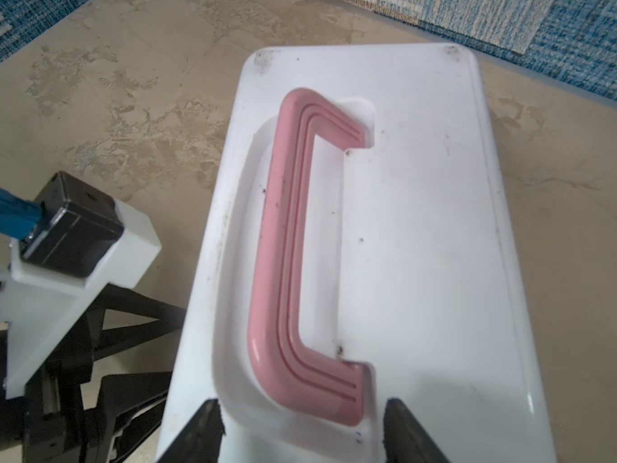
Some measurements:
[INFO] TCP centering move for the pink handle at pixel (314, 383): 0.5 centimeters to the right and 0.1 centimeters up.
[INFO] estimated depth of the pink handle at pixel (314, 383): 10.6 centimeters.
